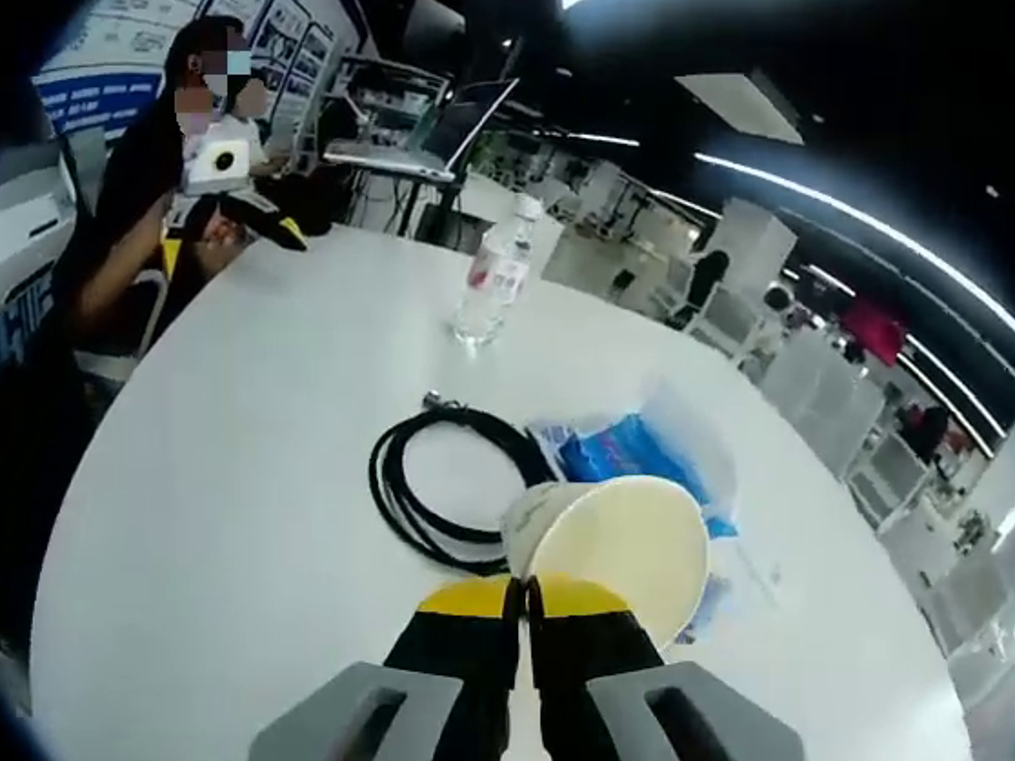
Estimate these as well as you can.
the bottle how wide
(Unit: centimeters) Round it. 6cm.
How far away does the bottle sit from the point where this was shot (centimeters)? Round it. 38cm.
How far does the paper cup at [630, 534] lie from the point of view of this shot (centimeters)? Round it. 13cm.
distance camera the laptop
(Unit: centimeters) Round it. 73cm.
